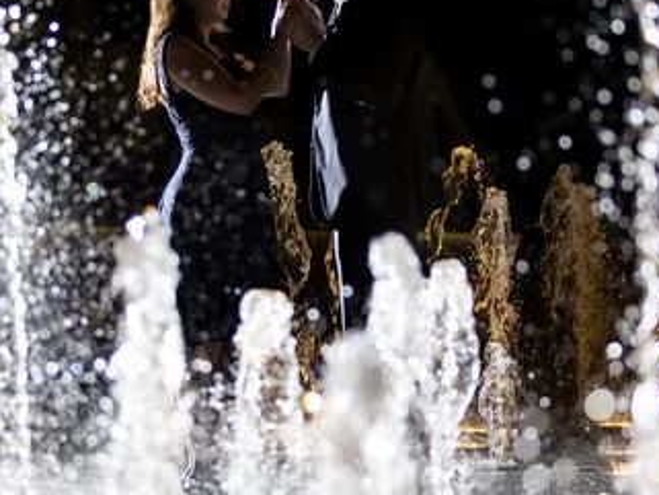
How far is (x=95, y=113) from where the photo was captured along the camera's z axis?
1990cm

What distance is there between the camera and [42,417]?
315 inches

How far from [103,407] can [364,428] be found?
12.8 ft

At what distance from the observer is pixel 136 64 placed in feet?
61.1

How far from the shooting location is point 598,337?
1078cm

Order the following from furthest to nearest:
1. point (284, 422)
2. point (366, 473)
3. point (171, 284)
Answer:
point (284, 422) > point (171, 284) > point (366, 473)

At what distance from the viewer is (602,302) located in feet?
38.2

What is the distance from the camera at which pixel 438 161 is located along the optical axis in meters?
3.94

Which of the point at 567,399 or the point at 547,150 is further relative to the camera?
the point at 547,150

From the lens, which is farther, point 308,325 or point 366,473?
point 308,325

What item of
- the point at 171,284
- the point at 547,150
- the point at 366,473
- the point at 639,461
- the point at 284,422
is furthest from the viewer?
the point at 547,150

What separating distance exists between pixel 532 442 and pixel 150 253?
97.5 inches

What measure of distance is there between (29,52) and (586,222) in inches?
440

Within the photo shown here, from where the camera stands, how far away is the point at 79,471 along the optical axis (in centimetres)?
527

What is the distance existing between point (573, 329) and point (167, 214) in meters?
7.31

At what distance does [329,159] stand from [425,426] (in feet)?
5.79

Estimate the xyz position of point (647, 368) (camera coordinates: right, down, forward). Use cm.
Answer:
(199, 76, 1028)

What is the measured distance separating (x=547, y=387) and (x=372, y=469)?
6294 mm

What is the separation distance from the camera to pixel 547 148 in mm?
18132

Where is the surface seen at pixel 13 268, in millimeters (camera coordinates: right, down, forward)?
(-2897, 189, 14895)

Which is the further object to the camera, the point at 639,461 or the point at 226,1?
the point at 639,461

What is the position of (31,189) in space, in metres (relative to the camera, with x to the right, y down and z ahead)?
(-3.66, -0.71, 19.99)

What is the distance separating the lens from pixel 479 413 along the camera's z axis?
7.99 meters
